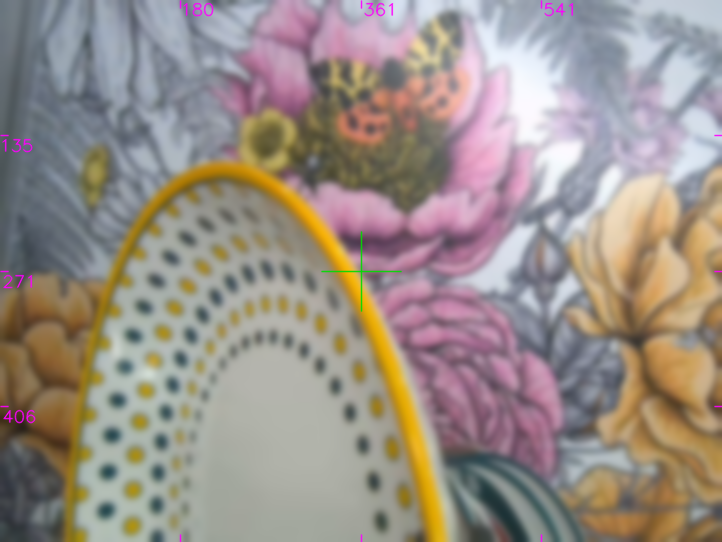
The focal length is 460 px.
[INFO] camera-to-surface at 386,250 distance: 482 mm
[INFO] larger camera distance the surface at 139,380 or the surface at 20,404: The surface at 20,404
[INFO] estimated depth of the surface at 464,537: 79 mm
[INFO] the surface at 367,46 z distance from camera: 452 mm
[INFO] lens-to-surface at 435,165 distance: 455 mm
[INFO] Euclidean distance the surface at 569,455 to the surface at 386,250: 295 mm
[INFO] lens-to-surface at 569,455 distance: 470 mm
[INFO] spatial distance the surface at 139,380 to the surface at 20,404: 481 mm
